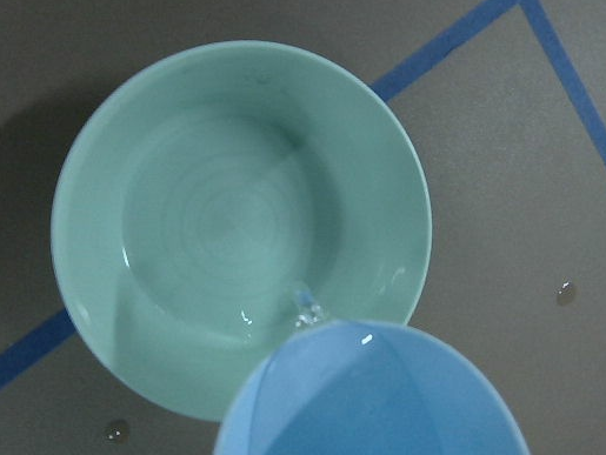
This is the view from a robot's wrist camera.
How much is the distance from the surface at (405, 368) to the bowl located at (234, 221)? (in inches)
3 inches
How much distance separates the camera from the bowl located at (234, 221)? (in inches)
8 inches
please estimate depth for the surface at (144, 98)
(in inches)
7 inches
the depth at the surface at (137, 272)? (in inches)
8 inches
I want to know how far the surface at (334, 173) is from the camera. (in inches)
8 inches
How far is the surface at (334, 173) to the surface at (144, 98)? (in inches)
3 inches
